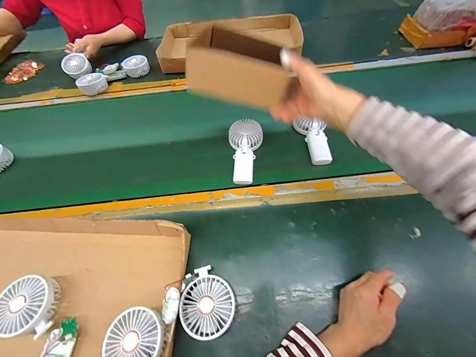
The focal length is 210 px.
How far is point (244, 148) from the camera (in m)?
0.494
